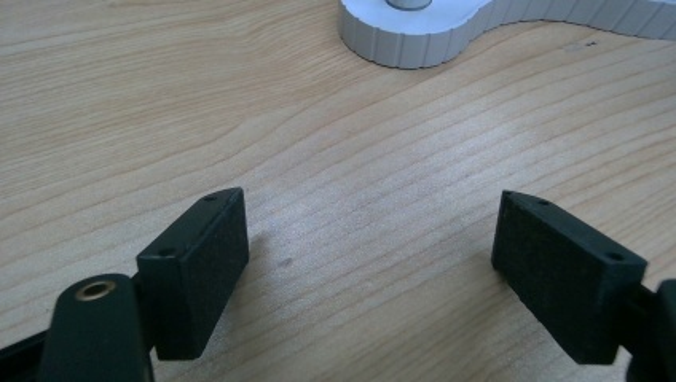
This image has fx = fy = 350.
Tell me which of the surface at (86, 50) and the surface at (533, 363) sits nearer to the lens.
Answer:
Between the surface at (86, 50) and the surface at (533, 363), the one that comes first in depth is the surface at (533, 363).
whats closer to the camera the surface at (314, 272) or the surface at (311, 96)
Answer:
Depth-wise, of the surface at (314, 272) and the surface at (311, 96), the nearer is the surface at (314, 272).
Note to self: check how much farther the surface at (174, 66) is from the camera than the surface at (619, 212).
Answer:
From the viewpoint, the surface at (174, 66) is farther than the surface at (619, 212) by approximately 4.6 centimetres.
Please report the distance between the lens and the surface at (437, 24).
Answer:
From the viewpoint of this photo, the surface at (437, 24) is 16.3 centimetres away.
What distance separates the surface at (437, 24) from the surface at (86, 50)?
Answer:
The Euclidean distance from the surface at (437, 24) to the surface at (86, 50) measures 17.7 centimetres.
The surface at (314, 272) to the surface at (533, 363), how far?
Answer:
Taking depth into account, the surface at (314, 272) and the surface at (533, 363) are 7.1 centimetres apart.
